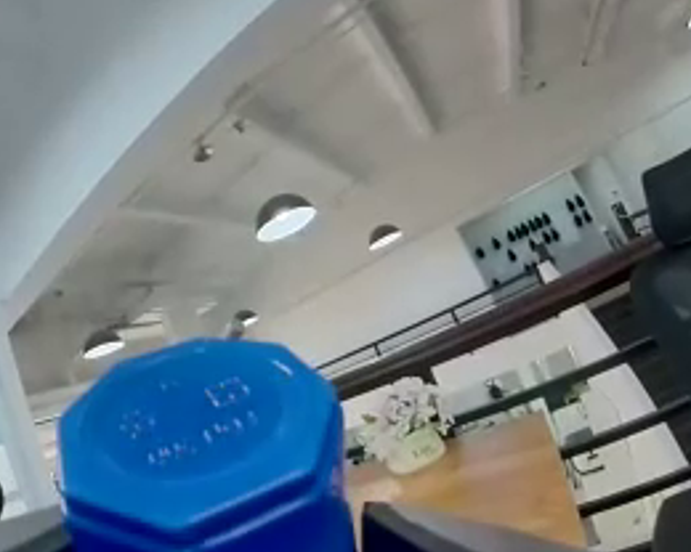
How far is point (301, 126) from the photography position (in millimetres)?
4821

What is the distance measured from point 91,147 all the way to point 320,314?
6197 millimetres

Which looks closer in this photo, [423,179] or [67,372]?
[67,372]

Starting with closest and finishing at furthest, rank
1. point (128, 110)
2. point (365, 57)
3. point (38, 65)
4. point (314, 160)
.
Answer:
point (128, 110)
point (38, 65)
point (365, 57)
point (314, 160)

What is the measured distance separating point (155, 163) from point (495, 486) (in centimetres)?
170.0

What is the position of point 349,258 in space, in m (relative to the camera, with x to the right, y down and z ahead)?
(0.079, -0.314, 7.299)

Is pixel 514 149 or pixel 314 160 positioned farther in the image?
pixel 514 149

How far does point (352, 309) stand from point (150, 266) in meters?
3.644

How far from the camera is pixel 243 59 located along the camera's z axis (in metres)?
1.344

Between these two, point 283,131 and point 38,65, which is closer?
point 38,65

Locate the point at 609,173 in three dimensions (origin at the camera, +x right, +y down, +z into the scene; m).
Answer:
(4.648, -1.800, 6.643)

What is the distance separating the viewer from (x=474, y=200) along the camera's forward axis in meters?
6.830

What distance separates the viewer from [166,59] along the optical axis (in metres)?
1.374

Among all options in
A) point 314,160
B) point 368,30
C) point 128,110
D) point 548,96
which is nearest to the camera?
point 128,110

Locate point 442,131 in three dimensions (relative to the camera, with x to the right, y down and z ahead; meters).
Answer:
(1.664, -2.415, 6.710)

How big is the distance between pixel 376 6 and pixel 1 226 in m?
3.684

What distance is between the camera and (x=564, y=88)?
19.918 ft

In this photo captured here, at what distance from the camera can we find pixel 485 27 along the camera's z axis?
4508mm

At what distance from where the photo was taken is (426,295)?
23.100 ft

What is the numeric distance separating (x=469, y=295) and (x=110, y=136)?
6.251 m

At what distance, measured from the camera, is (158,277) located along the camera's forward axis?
19.214 feet

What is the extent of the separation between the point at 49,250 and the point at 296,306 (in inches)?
236.99

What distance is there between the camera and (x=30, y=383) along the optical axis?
3970mm
